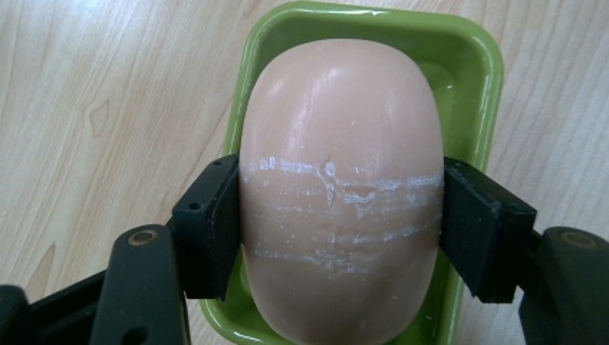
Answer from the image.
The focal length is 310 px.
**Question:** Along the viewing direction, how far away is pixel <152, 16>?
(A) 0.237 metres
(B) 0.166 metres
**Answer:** B

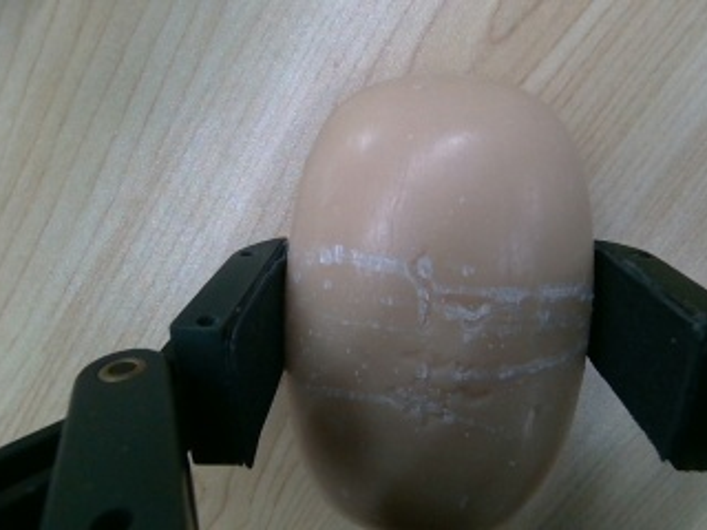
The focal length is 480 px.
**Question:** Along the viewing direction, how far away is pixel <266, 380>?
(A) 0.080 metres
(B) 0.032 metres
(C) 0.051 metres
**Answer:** A

